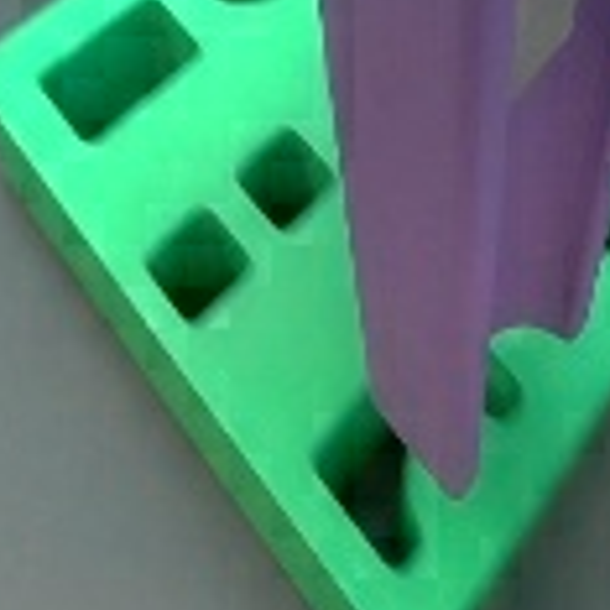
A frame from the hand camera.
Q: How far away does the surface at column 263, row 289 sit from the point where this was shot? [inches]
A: Approximately 10.9 inches.
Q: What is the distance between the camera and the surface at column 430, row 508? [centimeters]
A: The depth is 24.9 centimeters.
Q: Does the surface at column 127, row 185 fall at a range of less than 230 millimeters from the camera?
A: no
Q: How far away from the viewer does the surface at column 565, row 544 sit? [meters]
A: 0.293 meters.
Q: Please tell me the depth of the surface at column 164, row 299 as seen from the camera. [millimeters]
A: That's 277 millimeters.
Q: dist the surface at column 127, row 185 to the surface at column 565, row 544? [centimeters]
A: About 18.3 centimeters, straight-line.
